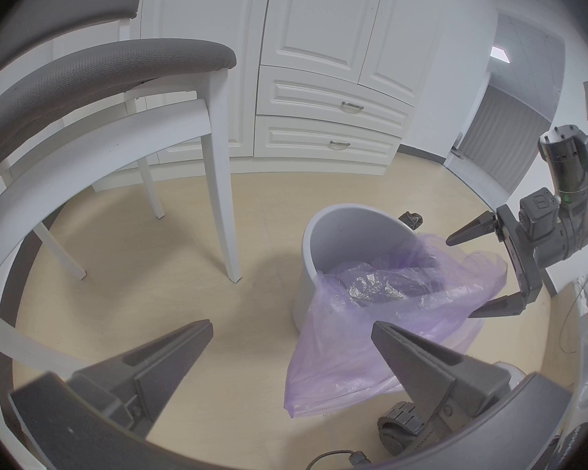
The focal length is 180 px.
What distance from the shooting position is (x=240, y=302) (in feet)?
1.27

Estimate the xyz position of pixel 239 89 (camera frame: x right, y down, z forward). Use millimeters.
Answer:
(-186, -509, 494)

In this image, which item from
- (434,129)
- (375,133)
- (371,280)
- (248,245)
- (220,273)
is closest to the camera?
(371,280)

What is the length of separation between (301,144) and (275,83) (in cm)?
28.1

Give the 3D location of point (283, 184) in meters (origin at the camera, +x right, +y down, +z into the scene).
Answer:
(-0.045, -0.220, 0.755)

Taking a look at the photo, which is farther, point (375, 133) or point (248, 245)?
point (375, 133)

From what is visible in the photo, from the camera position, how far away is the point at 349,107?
0.64 metres

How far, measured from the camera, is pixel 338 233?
0.34 metres

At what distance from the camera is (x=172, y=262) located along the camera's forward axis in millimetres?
419

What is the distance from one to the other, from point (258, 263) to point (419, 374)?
0.45 meters

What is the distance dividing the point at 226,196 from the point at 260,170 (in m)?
0.60

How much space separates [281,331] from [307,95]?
0.78 meters

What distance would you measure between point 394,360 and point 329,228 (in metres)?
0.26

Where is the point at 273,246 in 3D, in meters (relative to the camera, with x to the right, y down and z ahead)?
(-0.062, 0.034, 0.518)

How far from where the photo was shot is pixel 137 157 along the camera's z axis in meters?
0.11

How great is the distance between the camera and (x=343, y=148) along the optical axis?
2.623 feet

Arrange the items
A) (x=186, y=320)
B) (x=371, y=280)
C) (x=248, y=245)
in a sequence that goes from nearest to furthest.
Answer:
(x=371, y=280) < (x=186, y=320) < (x=248, y=245)

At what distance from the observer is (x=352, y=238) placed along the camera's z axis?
34.9 cm

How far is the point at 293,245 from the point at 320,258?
17.8cm

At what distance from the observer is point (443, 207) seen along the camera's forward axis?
94.6 cm

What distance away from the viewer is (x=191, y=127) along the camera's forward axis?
0.14m

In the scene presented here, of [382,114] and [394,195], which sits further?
[394,195]

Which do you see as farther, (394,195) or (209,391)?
(394,195)
